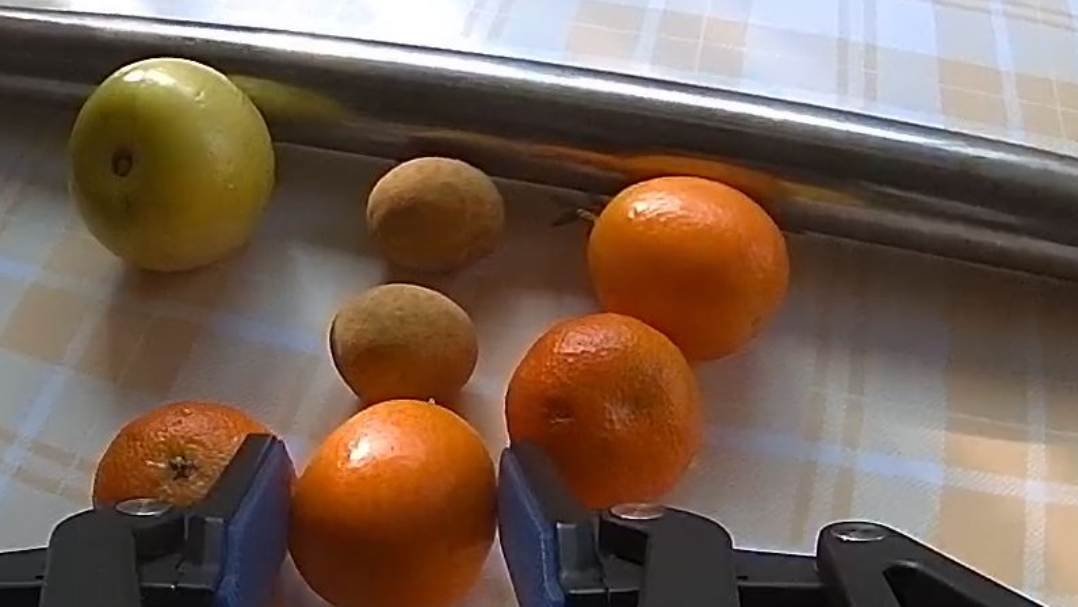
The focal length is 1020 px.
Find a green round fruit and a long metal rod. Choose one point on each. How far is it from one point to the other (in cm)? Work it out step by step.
Green round fruit: pixel (167, 148), depth ≈ 22.7 cm
Long metal rod: pixel (875, 179), depth ≈ 21.4 cm
Difference in the image plane ≈ 16.2 cm
Depth difference = 22.7 − 21.4 = 1.3 cm
Total distance = √(difference in the image plane² + depth difference²) = √(16.2² + 1.3²) = 16.3 cm
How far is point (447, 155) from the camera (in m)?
0.250
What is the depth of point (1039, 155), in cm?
20.3
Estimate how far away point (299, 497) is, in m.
0.139
